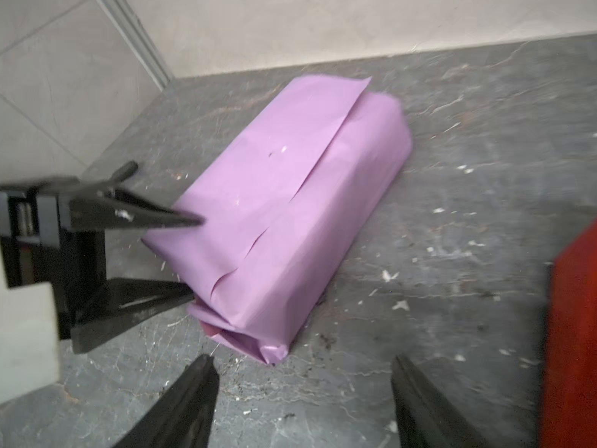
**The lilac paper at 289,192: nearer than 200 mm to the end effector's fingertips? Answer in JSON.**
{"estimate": true}

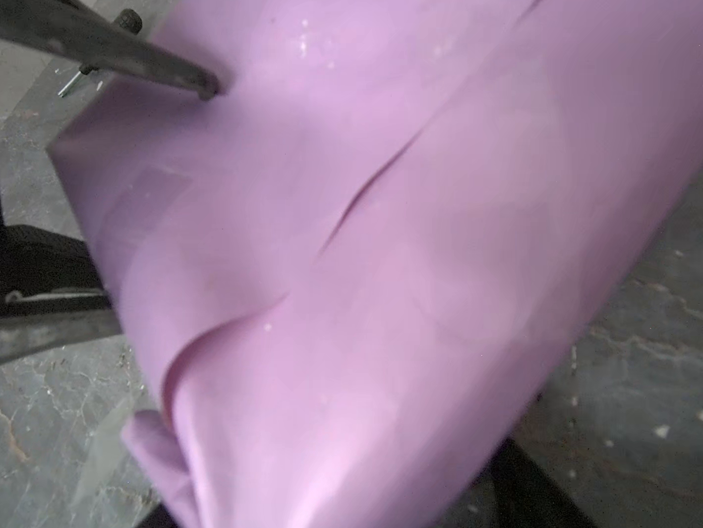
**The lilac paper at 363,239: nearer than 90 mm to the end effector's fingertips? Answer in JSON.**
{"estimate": true}

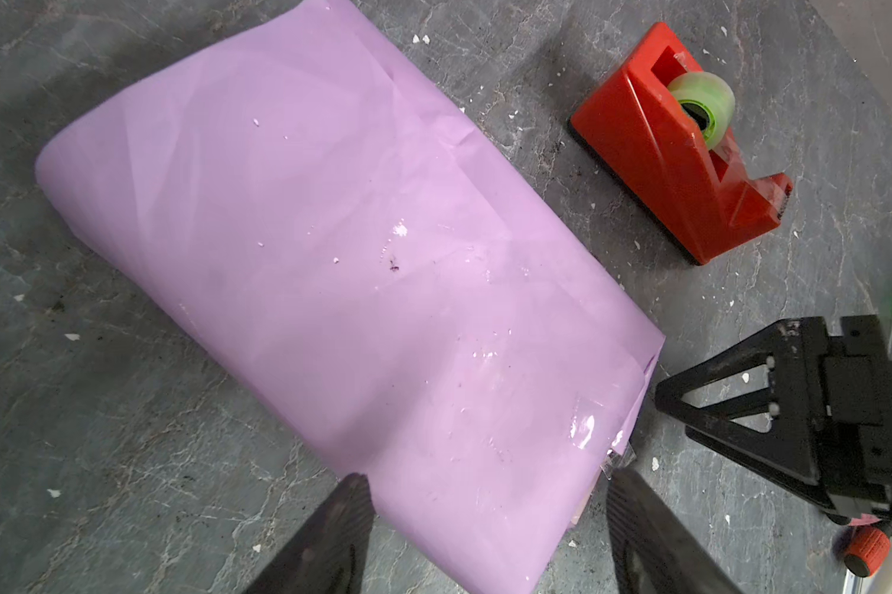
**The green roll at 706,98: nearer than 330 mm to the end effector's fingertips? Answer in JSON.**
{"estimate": true}

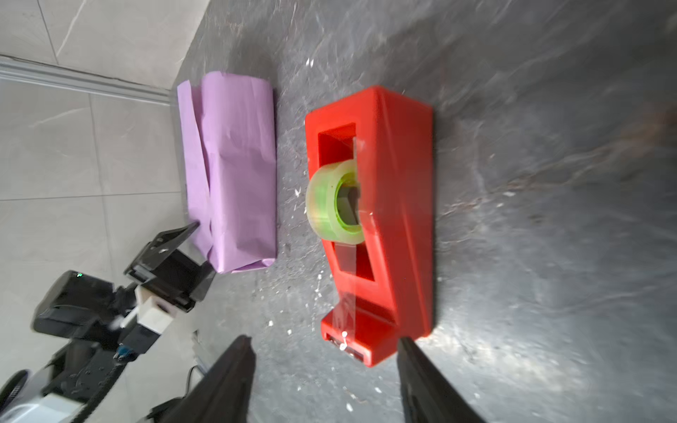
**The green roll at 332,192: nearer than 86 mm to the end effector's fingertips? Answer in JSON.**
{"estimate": true}

